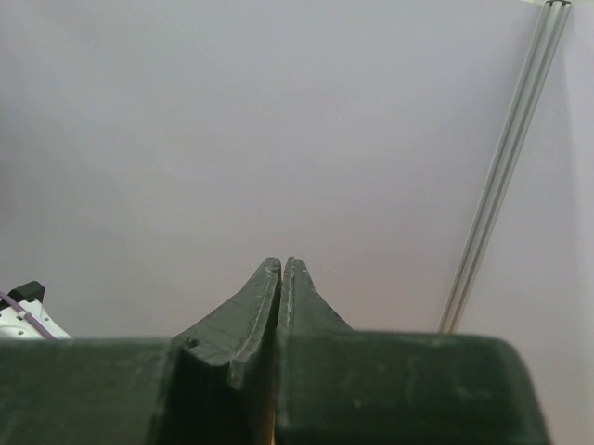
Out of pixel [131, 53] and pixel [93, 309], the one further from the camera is pixel [93, 309].
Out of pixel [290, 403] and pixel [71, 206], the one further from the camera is pixel [71, 206].
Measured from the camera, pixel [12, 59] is 25.4 inches away.
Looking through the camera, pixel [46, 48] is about 25.4 inches away.
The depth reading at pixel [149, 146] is 28.5 inches.
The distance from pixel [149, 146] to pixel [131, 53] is 6.2 inches.
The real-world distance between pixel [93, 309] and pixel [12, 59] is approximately 19.3 inches.
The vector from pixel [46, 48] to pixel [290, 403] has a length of 31.4 inches.
